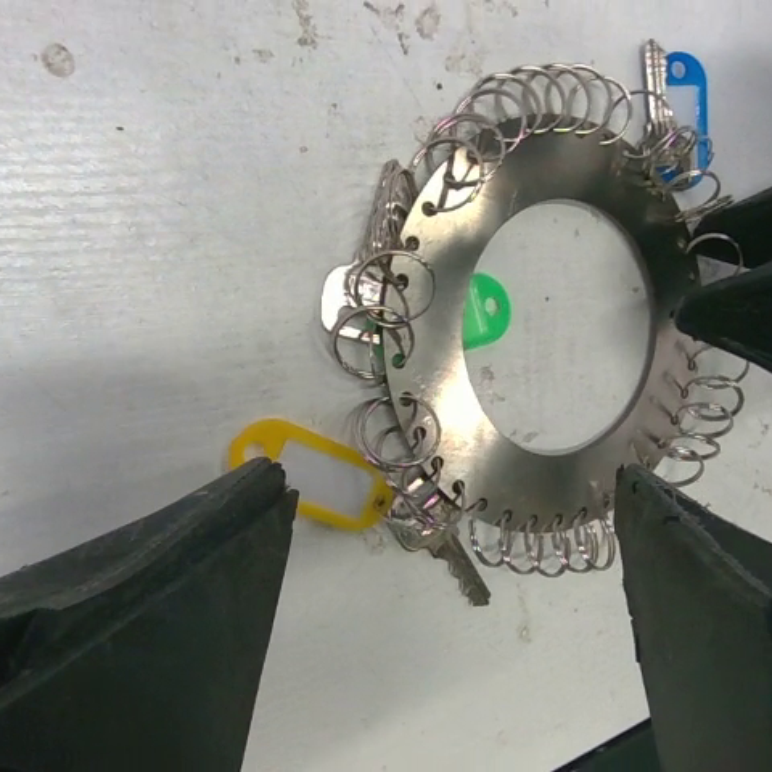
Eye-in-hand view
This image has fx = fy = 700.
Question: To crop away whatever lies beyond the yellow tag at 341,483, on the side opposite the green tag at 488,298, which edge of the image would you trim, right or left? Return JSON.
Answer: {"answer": "left"}

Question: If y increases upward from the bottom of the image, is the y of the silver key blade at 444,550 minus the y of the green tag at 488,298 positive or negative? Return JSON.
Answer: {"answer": "negative"}

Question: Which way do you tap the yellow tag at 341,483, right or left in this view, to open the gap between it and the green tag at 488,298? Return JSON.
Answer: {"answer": "left"}

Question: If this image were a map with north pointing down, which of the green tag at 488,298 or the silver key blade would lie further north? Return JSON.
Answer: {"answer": "the silver key blade"}

